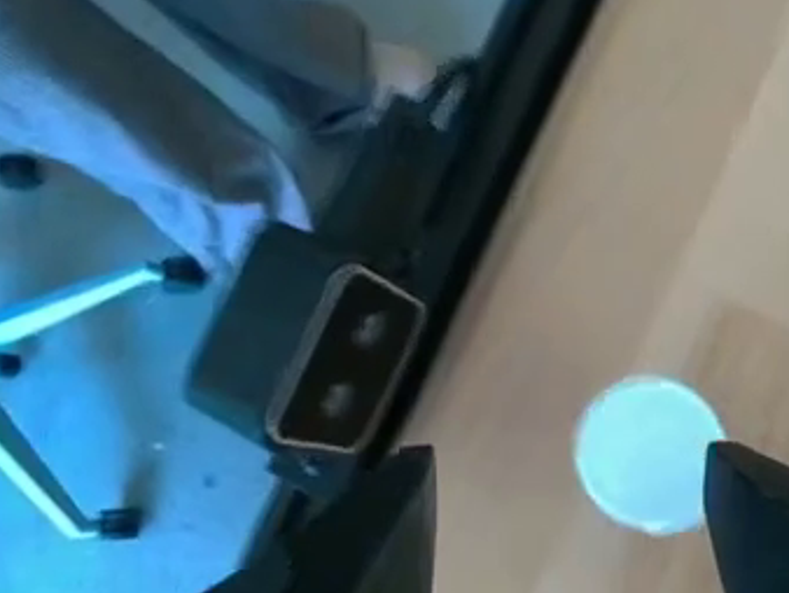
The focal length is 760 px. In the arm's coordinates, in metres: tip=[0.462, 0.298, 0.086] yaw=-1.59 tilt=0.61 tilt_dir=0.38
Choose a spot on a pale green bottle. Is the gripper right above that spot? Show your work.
Pale green bottle: at (650, 454)
Where the gripper would land: (604, 485)
Offset right in the picture ≈ 0.008 m
Offset up in the picture ≈ 0.005 m
Picture right, in the arm's axes = (cos(yaw), sin(yaw)) = (cos(-1.59), sin(-1.59)) = (-0.019, -1.000)
Picture up, in the arm's axes = (-sin(yaw), cos(yaw)) = (1.000, -0.019)
Move = offset right · picture right + offset up · picture up = 0.008 · (-0.019, -1.000) + 0.005 · (1.000, -0.019) = (0.005, -0.008) m
New position = tip + move = (0.462, 0.298) + (0.005, -0.008) = (0.467, 0.290) m
Length of the move = √(0.005² + (-0.008)²) = 0.009 m
Lined up (within 0.02 m)? 0.009 < 0.02, so yes
